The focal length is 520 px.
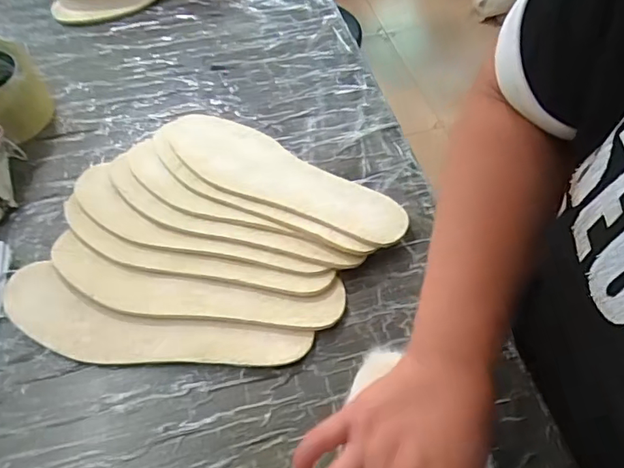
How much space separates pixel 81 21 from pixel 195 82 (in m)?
0.184

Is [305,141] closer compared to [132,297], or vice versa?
[132,297]

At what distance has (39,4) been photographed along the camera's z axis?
0.680 meters

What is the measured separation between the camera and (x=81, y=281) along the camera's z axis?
461 mm

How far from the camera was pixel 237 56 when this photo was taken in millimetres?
644

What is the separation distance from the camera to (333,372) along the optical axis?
43.2cm

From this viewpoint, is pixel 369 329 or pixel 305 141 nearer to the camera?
pixel 369 329

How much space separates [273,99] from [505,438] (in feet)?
1.385

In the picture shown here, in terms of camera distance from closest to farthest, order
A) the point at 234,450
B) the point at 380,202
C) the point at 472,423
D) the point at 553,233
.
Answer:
the point at 472,423 → the point at 553,233 → the point at 234,450 → the point at 380,202

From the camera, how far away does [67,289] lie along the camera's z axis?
0.459 m

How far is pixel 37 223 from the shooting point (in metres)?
0.511

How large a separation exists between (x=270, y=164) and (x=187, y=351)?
204 mm

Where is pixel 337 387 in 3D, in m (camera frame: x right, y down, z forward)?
(0.021, 0.126, 0.424)

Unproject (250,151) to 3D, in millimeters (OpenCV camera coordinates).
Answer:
(-64, -86, 541)

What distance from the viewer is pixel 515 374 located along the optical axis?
425mm

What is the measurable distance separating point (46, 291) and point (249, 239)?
185mm

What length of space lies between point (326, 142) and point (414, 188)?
0.109 metres

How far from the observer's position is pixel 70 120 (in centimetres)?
58.0

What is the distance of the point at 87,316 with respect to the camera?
44.7 centimetres

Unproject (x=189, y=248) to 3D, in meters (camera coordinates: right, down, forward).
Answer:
(-0.112, 0.013, 0.473)

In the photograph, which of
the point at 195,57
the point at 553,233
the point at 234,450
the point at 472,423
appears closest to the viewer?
the point at 472,423

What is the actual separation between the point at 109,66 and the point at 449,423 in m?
0.554

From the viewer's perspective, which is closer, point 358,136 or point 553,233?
point 553,233
